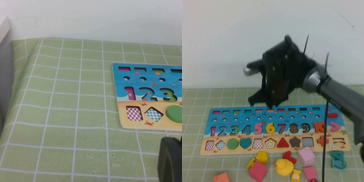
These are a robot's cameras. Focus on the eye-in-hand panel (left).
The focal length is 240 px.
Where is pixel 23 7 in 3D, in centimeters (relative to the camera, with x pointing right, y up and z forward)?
(-16.5, 20.2, 58.0)

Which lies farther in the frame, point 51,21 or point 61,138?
point 51,21

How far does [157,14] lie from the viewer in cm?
61.7

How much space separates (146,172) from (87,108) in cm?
15.1

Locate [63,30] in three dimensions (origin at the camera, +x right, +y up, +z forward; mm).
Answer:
(-74, 159, 625)

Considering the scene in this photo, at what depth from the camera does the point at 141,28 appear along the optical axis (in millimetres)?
638

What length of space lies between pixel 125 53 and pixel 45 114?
0.295 m

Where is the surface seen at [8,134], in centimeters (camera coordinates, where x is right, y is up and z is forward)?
(-12.9, -6.8, 36.8)

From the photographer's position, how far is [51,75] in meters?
0.502

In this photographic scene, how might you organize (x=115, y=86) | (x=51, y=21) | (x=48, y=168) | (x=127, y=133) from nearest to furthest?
(x=48, y=168) → (x=127, y=133) → (x=115, y=86) → (x=51, y=21)

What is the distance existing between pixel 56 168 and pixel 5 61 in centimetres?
43.4

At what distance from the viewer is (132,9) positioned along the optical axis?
60.1cm

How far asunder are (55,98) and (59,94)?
16mm

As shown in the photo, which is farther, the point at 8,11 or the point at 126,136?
the point at 8,11

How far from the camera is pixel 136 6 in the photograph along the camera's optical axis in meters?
0.597

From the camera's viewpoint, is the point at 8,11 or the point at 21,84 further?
the point at 8,11

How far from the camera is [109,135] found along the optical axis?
39.7 cm

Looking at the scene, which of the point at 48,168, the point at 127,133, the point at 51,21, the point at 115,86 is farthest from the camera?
the point at 51,21

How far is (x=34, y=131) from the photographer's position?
0.380 m

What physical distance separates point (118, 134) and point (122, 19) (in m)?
0.339

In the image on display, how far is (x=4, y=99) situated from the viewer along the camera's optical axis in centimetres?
76.3

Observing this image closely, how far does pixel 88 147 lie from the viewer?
14.65 inches

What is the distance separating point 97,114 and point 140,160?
11.1 centimetres
